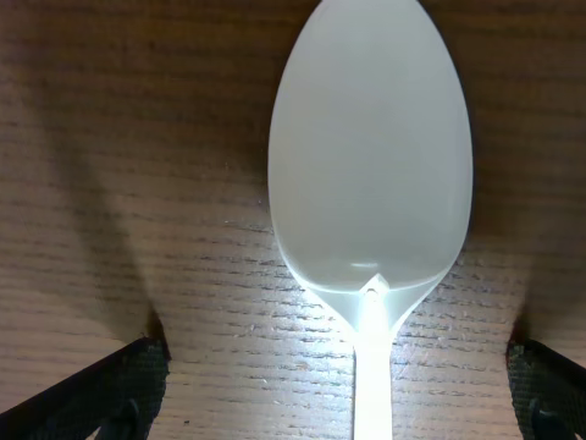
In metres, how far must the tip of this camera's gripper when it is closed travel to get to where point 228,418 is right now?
0.036

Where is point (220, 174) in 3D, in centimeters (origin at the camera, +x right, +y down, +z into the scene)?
(-1.4, -0.9, 7.8)

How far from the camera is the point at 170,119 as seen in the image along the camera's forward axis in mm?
74

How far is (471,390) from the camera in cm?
9.8

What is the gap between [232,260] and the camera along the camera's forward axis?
0.087 meters

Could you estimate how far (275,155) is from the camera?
71 millimetres

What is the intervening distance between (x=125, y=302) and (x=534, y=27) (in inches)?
3.87

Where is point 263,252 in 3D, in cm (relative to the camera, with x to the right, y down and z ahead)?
(-0.6, 0.7, 8.5)

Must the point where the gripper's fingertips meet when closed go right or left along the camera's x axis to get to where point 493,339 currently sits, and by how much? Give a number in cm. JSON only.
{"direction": "right", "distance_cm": 3.9}

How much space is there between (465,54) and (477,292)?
0.164 ft

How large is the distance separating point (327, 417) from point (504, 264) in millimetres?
62

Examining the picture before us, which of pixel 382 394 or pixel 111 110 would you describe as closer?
pixel 111 110

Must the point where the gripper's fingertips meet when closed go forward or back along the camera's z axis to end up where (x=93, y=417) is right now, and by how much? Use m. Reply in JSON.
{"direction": "back", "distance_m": 0.020}

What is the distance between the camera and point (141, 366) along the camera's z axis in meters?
0.090

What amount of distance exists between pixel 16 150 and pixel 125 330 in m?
0.045

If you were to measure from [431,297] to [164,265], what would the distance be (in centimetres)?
5.9

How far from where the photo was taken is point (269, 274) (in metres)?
0.087

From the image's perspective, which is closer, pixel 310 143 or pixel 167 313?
pixel 310 143

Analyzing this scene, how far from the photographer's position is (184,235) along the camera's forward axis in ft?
0.279

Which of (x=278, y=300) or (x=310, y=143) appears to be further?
(x=278, y=300)

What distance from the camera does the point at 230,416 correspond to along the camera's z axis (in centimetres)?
11.0

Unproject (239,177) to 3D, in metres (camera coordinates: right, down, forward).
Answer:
(-0.010, -0.008, 0.078)

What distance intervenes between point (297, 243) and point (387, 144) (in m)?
0.025

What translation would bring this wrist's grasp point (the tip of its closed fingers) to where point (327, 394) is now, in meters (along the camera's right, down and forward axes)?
(0.001, 0.011, 0.008)

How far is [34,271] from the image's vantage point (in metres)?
0.093
